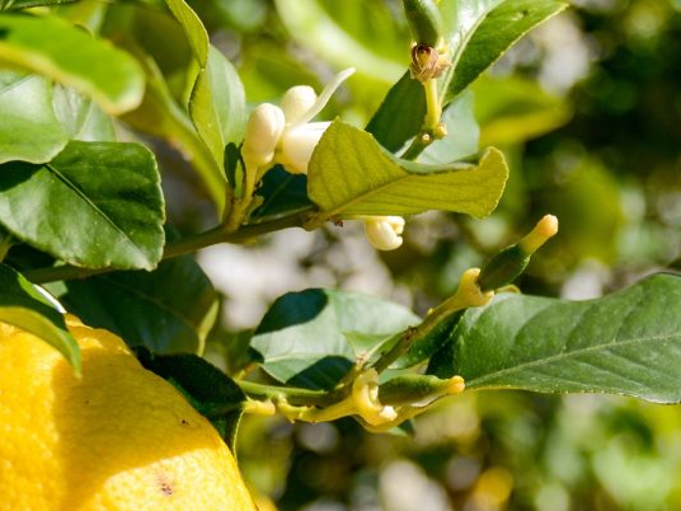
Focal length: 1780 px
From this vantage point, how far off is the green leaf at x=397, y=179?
About 0.364 m.
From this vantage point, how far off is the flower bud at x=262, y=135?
About 0.381 m.
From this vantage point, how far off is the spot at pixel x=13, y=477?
About 0.351 m.
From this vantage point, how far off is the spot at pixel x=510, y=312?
About 0.403 m.
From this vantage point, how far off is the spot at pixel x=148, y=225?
About 0.369 m.
